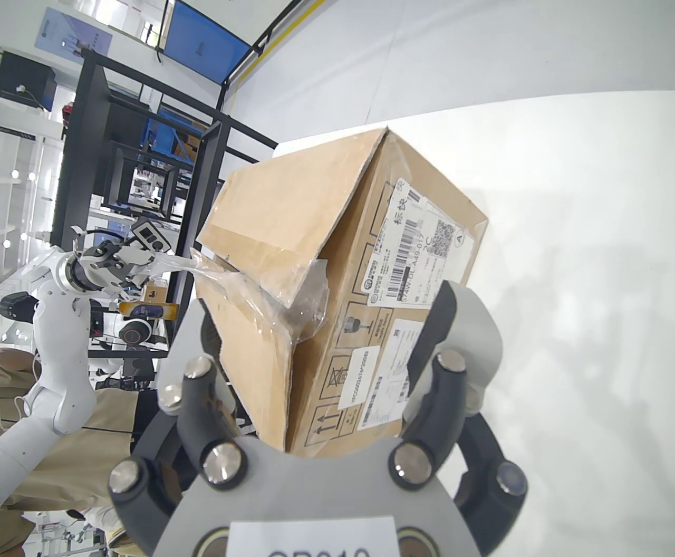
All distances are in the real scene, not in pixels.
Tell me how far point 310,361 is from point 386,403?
9.7 centimetres

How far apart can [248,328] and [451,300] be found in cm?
17.3

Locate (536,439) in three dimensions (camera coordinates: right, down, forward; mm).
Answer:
(158, 129, 190)

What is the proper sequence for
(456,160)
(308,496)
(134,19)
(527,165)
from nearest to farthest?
(308,496) < (527,165) < (456,160) < (134,19)

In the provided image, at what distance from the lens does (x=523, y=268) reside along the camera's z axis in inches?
8.54

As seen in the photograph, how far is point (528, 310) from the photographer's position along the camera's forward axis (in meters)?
0.21

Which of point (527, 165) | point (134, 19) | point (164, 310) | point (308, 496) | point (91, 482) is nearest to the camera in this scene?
point (308, 496)

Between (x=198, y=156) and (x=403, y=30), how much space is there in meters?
1.23

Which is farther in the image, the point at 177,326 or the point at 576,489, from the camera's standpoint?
the point at 177,326

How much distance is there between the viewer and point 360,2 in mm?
1543

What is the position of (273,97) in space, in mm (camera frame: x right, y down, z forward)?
(-585, -1663, 2291)

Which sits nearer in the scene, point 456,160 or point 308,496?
point 308,496

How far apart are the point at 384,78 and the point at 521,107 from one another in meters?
1.33

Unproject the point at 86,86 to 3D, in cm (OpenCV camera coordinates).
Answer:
(-60.7, -46.0, 54.2)

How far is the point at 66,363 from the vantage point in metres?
0.43

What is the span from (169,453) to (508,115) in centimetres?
35.6

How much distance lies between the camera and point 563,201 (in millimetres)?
201

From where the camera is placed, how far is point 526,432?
196mm

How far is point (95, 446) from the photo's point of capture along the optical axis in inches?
26.42

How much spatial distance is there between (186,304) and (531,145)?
889 mm

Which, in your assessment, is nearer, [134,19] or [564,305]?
[564,305]

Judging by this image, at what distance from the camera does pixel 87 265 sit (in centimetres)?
35.0

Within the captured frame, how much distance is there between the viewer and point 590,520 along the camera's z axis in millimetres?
153
